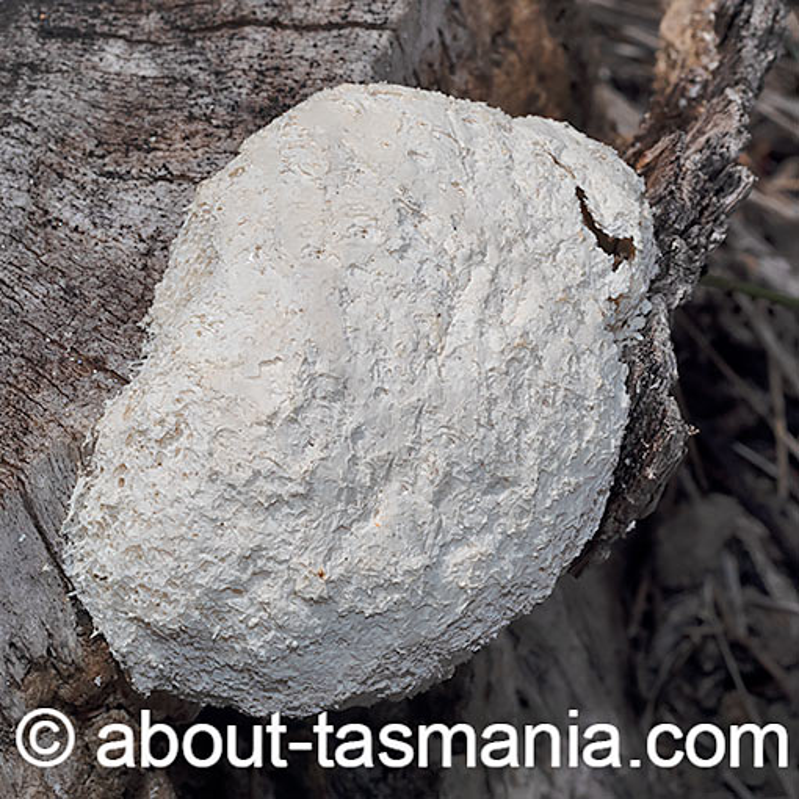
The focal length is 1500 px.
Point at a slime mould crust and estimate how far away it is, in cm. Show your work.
Pixel: (365, 404)
Edges: (173, 691), (553, 122)
Size in the image = √((553 - 173)² + (691 - 122)²) = 684 px
Actual size ≈ 8.8 cm
Depth = focal length · actual size / size in the image = 1500 · 8.8 / 684 = 19.3 cm
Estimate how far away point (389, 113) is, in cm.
20.2
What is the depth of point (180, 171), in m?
0.216
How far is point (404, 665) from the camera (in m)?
0.198
